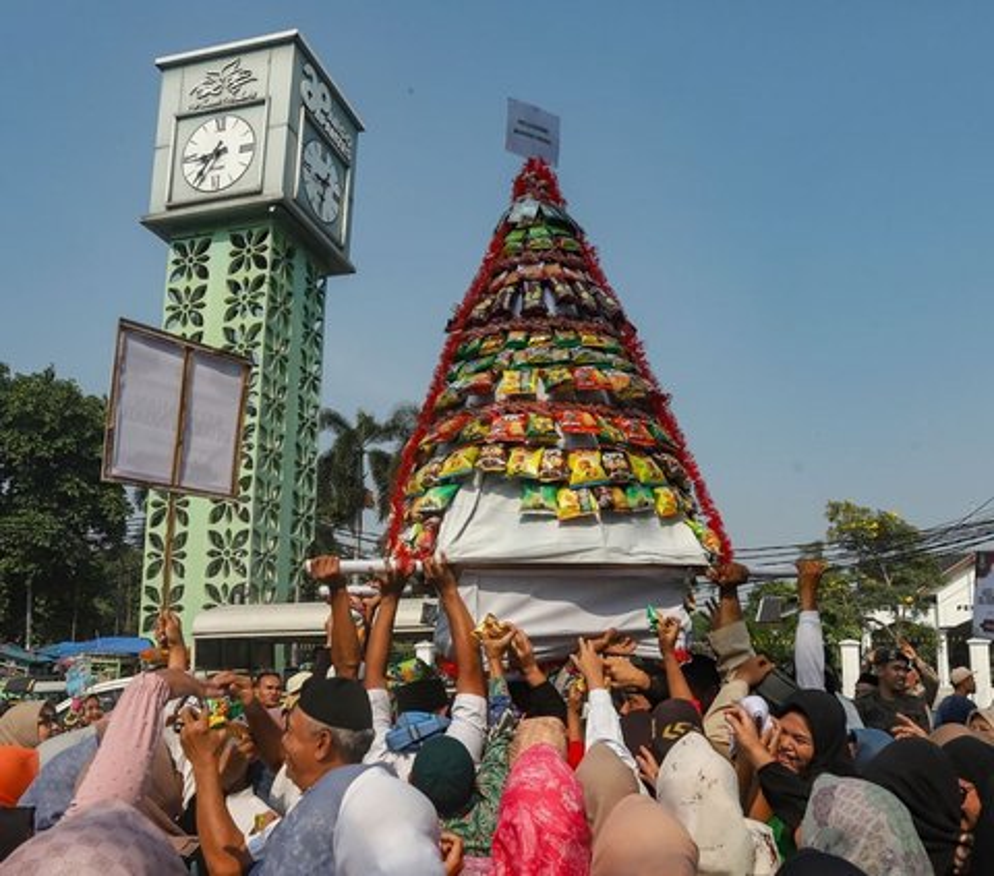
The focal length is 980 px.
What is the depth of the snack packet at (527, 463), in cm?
598.4
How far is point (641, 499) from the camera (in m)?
6.070
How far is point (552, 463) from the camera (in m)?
5.969
